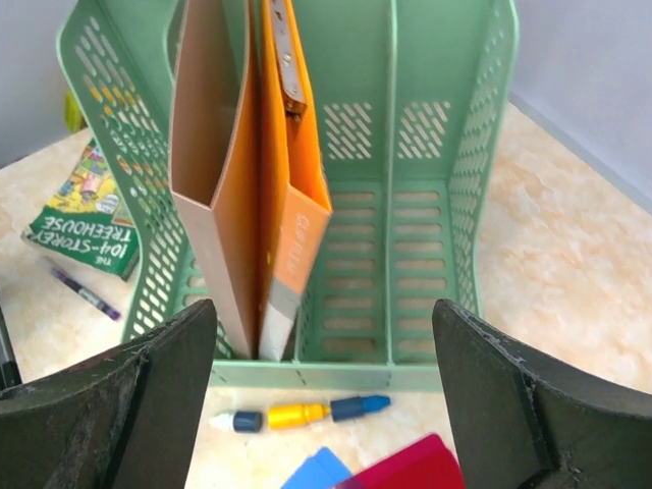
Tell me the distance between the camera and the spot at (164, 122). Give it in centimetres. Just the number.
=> 46.7
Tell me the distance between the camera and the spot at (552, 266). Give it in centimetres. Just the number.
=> 49.3
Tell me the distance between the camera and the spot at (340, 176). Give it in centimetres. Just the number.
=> 54.9
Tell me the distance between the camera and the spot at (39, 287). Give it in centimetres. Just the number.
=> 53.5
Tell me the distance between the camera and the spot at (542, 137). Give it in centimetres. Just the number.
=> 58.4
